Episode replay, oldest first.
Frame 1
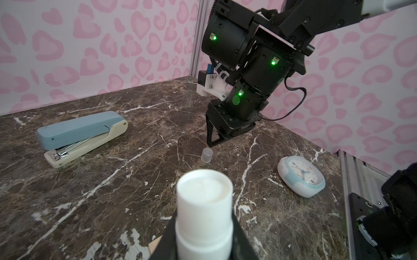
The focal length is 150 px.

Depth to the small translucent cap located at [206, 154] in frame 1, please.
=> 34.5 cm
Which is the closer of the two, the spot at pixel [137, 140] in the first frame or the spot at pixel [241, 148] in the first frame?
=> the spot at pixel [137, 140] in the first frame
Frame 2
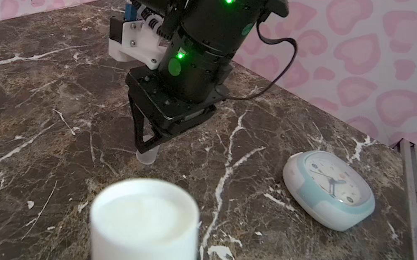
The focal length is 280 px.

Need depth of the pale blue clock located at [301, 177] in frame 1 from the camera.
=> 33.7 cm
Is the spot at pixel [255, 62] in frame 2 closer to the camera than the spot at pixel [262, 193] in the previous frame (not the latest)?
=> no
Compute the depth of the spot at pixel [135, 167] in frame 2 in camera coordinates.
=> 34.2 cm
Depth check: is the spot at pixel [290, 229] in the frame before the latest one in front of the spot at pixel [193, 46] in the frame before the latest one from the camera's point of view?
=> yes
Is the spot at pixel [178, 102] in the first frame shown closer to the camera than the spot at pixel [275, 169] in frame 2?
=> no
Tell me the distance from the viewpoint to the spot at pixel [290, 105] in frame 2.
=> 59.3 cm
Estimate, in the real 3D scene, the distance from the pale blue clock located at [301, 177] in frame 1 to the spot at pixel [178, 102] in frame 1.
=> 42.3 cm
